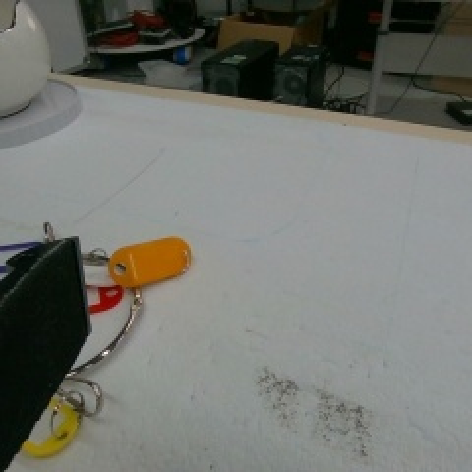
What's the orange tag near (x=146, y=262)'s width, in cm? 2.2 centimetres
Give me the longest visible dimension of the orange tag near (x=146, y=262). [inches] 1.7 inches
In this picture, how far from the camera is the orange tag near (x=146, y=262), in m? 0.226 metres
